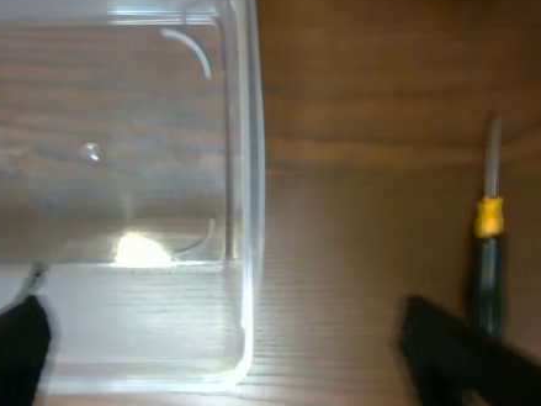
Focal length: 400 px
From the point of view of a person staring straight into this camera, is the screwdriver @ (x=487, y=269) toward their right or left? Answer in JSON.
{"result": "left"}
Coming at the screwdriver @ (x=487, y=269) from the side opposite the gripper: is that from the left or right in the image? Answer in JSON.
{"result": "right"}
